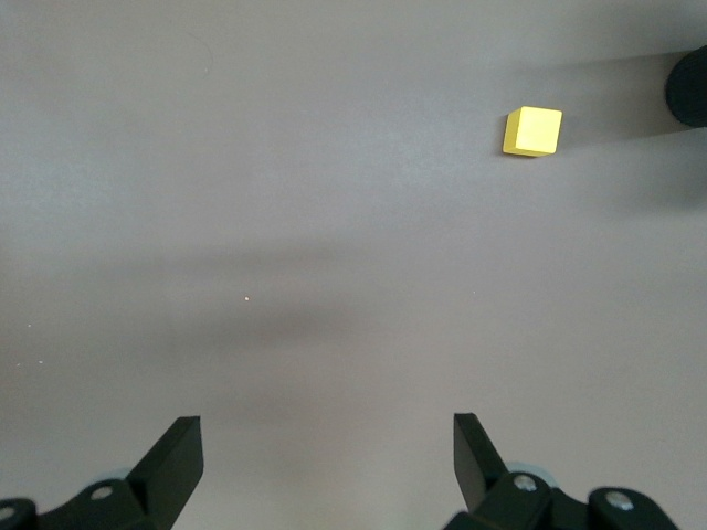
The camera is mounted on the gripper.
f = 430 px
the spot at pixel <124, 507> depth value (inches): 3.9
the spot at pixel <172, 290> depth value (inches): 23.4
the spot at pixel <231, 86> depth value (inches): 21.5
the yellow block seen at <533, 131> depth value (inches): 19.9
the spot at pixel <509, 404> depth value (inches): 24.3
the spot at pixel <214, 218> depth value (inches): 22.7
